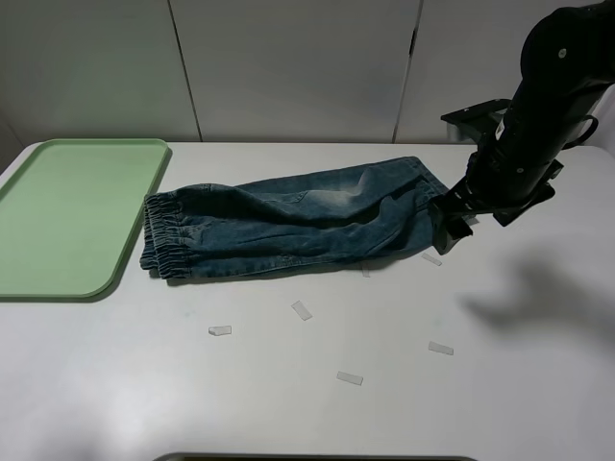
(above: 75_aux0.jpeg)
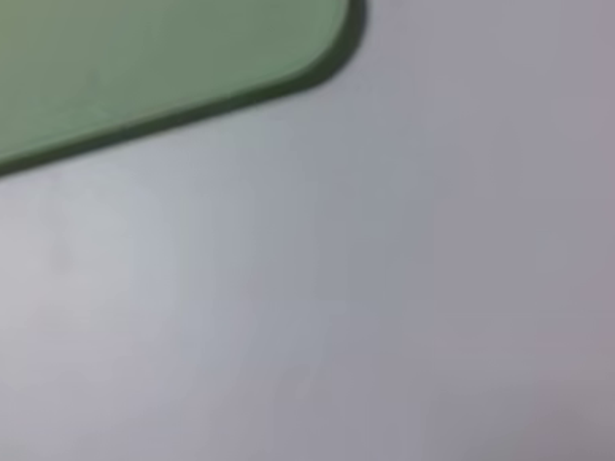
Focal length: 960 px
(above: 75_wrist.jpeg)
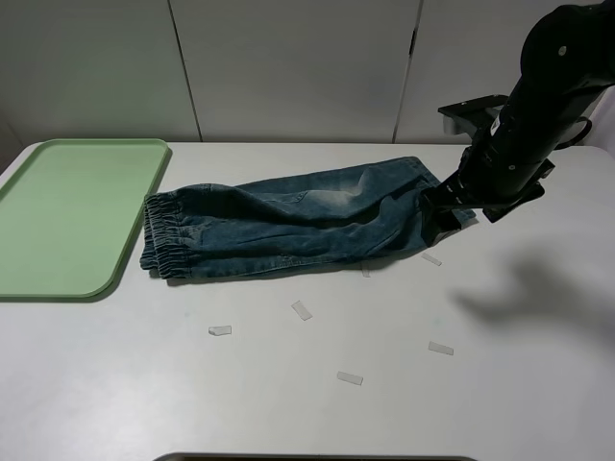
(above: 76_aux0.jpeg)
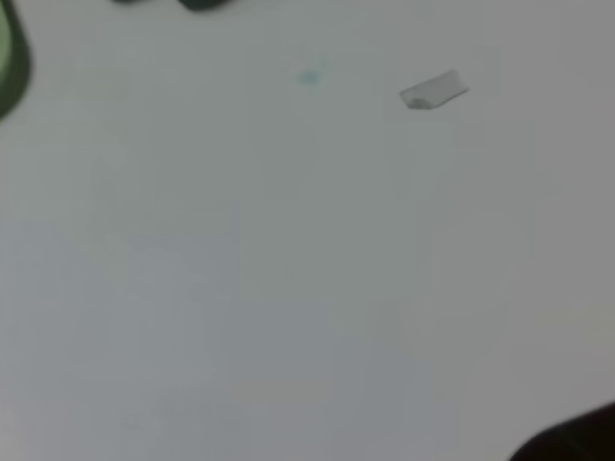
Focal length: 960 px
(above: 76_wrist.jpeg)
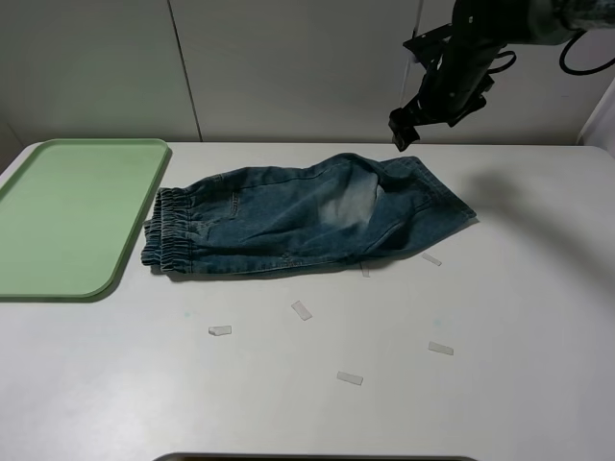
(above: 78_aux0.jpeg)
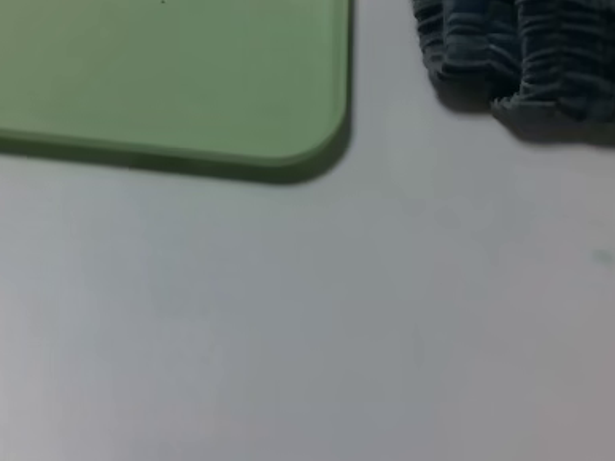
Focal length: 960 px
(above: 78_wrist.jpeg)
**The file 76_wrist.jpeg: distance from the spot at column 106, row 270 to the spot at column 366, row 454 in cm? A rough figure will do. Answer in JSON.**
{"answer_cm": 11}

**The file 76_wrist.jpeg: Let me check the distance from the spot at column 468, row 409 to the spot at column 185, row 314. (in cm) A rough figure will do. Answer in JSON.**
{"answer_cm": 10}

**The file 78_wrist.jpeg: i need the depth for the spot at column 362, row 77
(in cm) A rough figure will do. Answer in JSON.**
{"answer_cm": 41}

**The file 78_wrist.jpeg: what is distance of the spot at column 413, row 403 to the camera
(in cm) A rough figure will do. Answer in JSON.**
{"answer_cm": 35}

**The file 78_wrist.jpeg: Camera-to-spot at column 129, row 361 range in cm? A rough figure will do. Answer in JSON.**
{"answer_cm": 34}

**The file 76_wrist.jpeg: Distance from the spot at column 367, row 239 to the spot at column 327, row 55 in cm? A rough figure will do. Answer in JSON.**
{"answer_cm": 8}

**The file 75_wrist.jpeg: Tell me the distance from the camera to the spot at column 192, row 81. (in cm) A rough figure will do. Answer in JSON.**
{"answer_cm": 35}

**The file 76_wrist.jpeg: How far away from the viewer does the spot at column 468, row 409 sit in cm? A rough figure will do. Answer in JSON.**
{"answer_cm": 34}

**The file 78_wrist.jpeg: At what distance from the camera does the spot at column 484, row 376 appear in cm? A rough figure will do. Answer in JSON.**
{"answer_cm": 35}

